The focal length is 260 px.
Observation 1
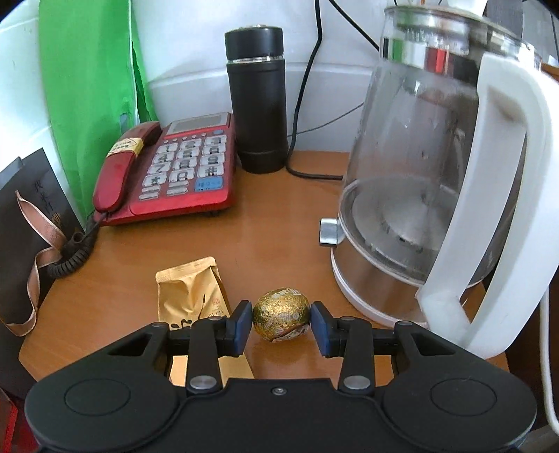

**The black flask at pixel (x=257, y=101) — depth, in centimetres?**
28.9 centimeters

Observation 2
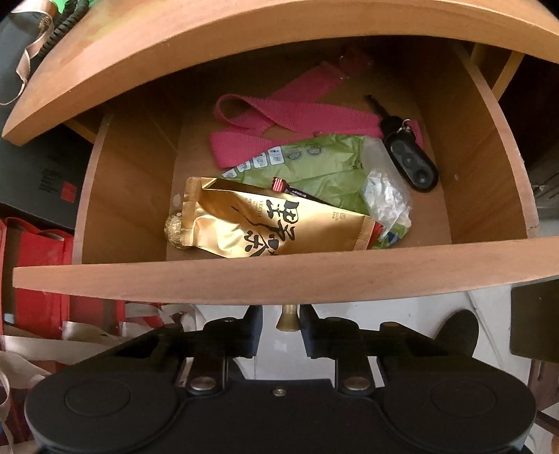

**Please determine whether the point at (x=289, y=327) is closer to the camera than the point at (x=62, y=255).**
Yep

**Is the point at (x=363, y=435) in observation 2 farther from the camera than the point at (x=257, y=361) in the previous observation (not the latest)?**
Nope

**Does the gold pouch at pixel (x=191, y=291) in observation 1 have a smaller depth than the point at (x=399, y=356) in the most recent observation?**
Nope

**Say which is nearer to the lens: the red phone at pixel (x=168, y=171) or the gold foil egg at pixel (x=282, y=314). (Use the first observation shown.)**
The gold foil egg

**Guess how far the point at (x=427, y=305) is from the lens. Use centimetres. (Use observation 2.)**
40.7 centimeters

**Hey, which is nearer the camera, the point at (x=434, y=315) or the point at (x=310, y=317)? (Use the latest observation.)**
The point at (x=310, y=317)

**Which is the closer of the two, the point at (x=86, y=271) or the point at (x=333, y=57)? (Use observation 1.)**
The point at (x=86, y=271)

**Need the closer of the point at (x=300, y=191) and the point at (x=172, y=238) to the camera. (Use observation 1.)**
The point at (x=172, y=238)

